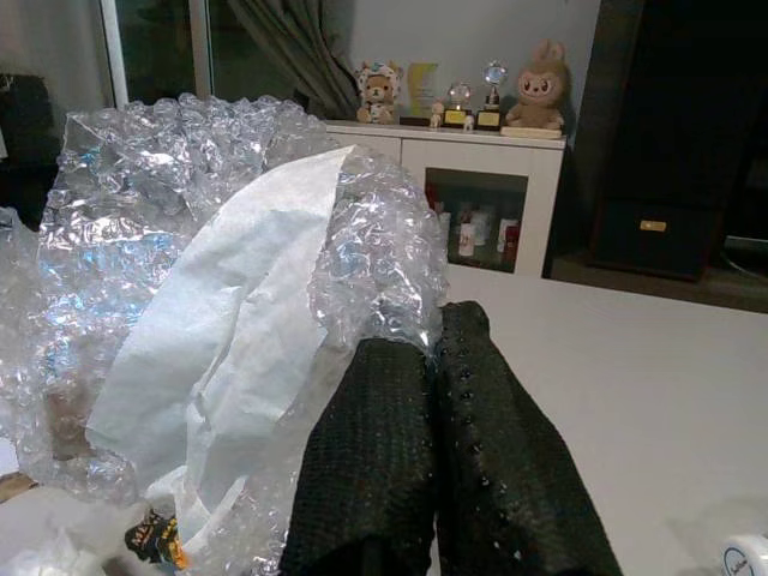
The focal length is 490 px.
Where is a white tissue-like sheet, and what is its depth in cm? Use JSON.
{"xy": [214, 360], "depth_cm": 10.9}
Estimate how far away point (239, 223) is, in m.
0.109
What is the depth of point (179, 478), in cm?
11.5
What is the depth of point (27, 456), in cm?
12.8
